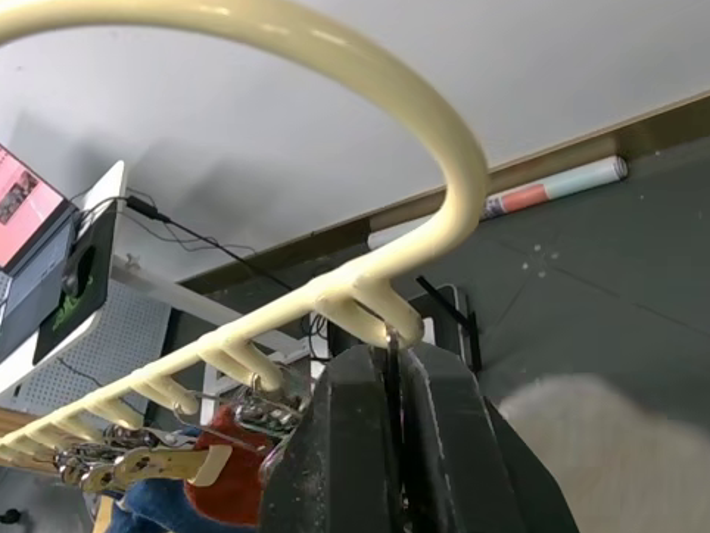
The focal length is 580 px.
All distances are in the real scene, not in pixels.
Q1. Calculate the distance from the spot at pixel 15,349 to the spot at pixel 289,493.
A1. around 1244 mm

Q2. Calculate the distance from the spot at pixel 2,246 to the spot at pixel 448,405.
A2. around 1401 mm

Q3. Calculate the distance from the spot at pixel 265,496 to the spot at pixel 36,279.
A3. around 1276 mm

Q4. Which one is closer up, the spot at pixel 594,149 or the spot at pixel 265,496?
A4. the spot at pixel 265,496

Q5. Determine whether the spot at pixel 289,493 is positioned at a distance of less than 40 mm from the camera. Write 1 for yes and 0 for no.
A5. 0

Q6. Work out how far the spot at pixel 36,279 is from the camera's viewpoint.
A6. around 1166 mm

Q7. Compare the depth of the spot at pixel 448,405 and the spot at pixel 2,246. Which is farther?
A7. the spot at pixel 2,246

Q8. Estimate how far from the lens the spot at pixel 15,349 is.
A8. around 1107 mm

